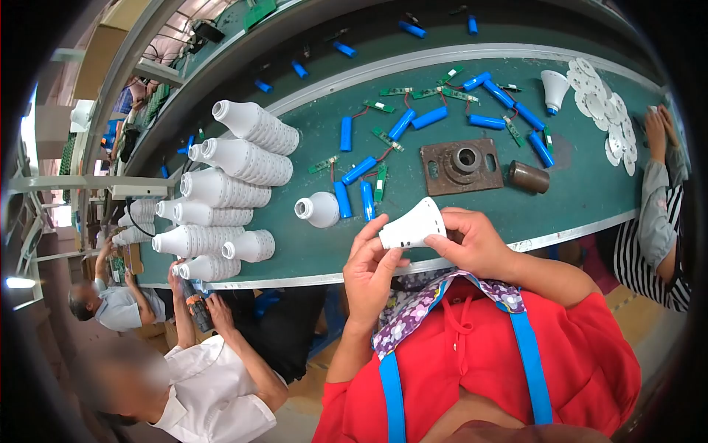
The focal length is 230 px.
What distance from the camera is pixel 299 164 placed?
0.44 m

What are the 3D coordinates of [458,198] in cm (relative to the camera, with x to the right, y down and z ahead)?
(17.5, -5.6, 34.7)

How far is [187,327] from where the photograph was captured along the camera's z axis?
2.034ft

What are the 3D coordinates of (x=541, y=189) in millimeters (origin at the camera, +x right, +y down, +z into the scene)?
(303, -68, 268)

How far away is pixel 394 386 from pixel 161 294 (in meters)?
1.51

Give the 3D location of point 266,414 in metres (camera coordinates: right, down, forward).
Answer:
(-0.231, 0.486, 0.423)

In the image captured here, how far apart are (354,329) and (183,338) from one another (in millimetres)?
776

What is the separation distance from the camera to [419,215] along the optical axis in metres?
0.26

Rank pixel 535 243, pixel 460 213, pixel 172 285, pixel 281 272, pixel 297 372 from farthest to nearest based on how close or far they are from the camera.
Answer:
1. pixel 297 372
2. pixel 172 285
3. pixel 281 272
4. pixel 535 243
5. pixel 460 213

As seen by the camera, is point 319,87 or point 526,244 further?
point 319,87

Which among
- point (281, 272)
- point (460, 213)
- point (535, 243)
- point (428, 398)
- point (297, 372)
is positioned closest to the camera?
point (428, 398)

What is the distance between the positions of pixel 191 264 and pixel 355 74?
0.52 metres

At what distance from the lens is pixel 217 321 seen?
55.0cm

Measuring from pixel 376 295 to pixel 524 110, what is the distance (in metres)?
0.41

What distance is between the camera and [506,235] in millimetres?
323

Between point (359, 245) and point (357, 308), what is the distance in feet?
0.27

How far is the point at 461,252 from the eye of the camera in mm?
221

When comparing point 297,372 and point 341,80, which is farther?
point 297,372

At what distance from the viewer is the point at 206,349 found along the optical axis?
58.4 centimetres

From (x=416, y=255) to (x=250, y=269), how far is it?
0.38m

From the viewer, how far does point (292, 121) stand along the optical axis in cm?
43.5

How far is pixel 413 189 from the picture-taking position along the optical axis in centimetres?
37.0

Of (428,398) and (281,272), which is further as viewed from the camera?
(281,272)
